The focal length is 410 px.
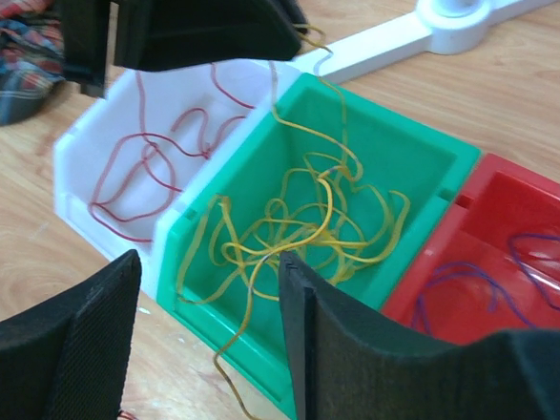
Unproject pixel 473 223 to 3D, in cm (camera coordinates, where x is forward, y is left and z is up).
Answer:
(28.6, -12.5, -0.9)

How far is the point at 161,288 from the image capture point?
0.864 ft

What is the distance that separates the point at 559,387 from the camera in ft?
0.112

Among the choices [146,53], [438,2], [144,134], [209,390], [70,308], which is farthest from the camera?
[438,2]

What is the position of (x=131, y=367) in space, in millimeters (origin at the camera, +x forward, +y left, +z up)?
(286, 108, -115)

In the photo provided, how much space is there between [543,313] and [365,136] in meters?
0.154

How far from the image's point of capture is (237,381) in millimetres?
277

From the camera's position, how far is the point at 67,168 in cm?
28.7

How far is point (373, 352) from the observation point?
0.059 m

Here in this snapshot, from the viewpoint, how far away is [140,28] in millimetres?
139

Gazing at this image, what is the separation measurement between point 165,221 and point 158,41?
113 millimetres

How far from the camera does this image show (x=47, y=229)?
1.124 feet

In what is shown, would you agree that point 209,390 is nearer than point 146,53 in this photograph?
No

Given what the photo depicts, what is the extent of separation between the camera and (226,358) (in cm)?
25.2

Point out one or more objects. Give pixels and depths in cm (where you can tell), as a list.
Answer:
- yellow strand (345, 125)
- red bin (485, 220): 27.4 cm
- white bin (76, 162): 29.0 cm
- green bin (222, 301)

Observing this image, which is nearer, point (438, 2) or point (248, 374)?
point (248, 374)

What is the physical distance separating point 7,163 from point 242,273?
0.276 m

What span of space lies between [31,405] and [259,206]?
25.1 centimetres
